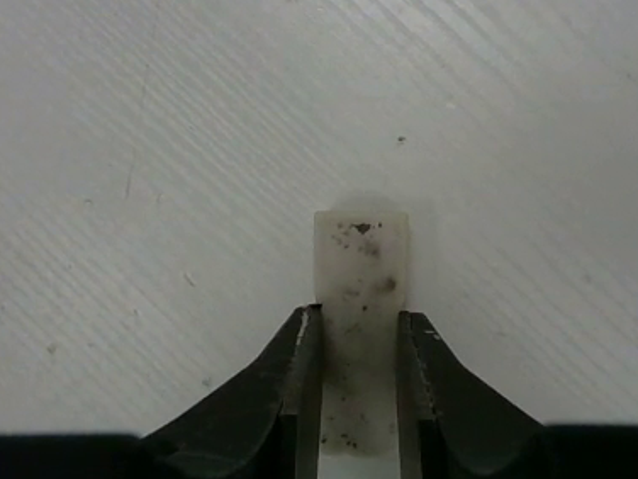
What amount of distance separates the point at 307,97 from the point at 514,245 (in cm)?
5.9

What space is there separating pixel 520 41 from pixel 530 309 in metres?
0.062

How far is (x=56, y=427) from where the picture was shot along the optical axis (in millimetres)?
170

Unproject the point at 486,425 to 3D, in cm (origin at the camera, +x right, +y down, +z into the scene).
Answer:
(2.1, 2.3, 8.1)

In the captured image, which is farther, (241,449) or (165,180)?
(165,180)

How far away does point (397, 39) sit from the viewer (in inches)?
5.96

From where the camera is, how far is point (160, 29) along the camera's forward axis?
156mm

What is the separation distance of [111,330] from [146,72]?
0.062 metres

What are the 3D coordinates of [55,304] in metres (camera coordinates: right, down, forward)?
(-0.064, 0.016, 0.166)

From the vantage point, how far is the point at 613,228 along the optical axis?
151 mm

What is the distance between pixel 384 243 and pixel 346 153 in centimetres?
2.3

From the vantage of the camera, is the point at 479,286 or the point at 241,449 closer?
the point at 241,449

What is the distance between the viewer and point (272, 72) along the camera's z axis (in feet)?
0.508

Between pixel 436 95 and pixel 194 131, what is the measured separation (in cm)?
5.7

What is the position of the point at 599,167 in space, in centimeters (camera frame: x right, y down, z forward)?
(6.5, -1.7, 15.0)

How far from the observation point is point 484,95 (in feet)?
0.495

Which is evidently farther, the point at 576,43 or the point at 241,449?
the point at 576,43

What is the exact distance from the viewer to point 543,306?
0.508ft

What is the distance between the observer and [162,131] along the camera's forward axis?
0.159 meters

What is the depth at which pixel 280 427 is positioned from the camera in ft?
0.274
